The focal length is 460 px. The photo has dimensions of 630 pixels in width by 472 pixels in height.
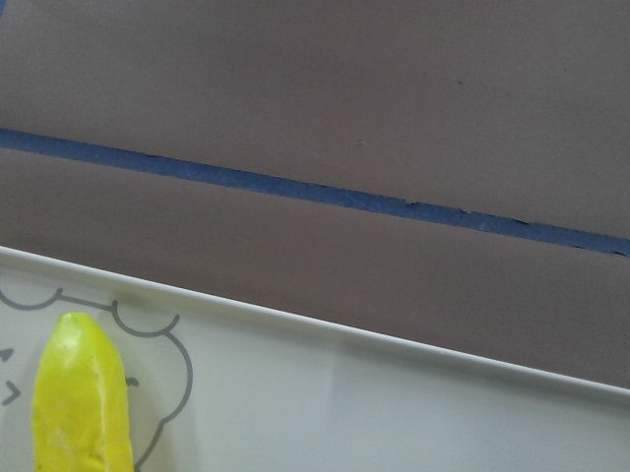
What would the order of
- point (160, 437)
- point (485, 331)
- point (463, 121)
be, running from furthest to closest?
1. point (463, 121)
2. point (485, 331)
3. point (160, 437)

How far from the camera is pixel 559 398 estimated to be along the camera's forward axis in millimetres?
222

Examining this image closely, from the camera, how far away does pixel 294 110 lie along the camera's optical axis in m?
0.248

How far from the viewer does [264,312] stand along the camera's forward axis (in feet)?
0.703

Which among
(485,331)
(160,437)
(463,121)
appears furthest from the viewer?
(463,121)

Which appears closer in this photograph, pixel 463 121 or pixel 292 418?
pixel 292 418

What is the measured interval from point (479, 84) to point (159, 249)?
0.199 metres

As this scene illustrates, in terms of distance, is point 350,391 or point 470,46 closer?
point 350,391

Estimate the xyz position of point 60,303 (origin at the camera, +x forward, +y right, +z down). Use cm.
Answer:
(21.0, -11.7, 3.0)

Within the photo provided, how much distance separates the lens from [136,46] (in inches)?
9.74

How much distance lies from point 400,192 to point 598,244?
112 mm

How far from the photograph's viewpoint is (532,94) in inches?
10.45

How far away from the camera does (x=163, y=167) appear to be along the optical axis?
233mm

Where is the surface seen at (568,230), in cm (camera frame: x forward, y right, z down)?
(24.7, 13.7, -0.4)

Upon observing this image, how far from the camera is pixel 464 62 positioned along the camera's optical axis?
0.873ft

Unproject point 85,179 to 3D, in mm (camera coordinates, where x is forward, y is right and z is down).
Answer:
(227, -114, -29)

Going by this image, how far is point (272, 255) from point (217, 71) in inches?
4.19

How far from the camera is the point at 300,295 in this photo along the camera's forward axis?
224mm

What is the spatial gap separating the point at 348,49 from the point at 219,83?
7.6 centimetres

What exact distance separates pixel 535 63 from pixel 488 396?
193 mm

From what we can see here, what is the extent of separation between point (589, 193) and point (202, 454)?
0.791 feet

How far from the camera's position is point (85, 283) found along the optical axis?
21.3 centimetres

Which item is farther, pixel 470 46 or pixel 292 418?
pixel 470 46
